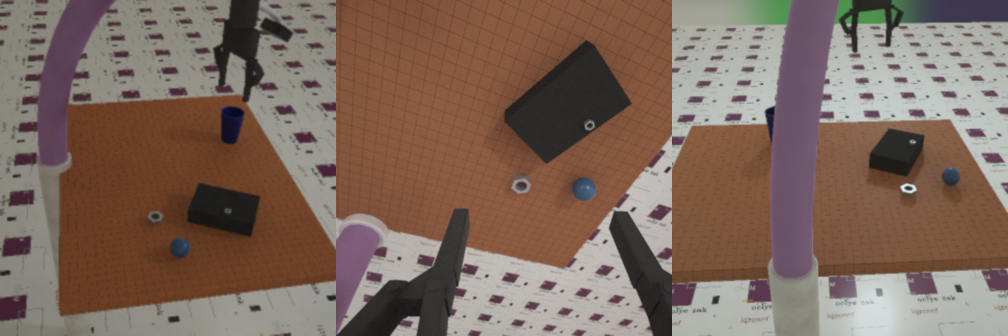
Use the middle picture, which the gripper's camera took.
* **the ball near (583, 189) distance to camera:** 44 cm
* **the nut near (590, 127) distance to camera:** 37 cm
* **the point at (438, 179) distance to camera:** 48 cm
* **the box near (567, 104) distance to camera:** 35 cm
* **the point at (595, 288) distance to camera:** 215 cm
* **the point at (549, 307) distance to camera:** 232 cm
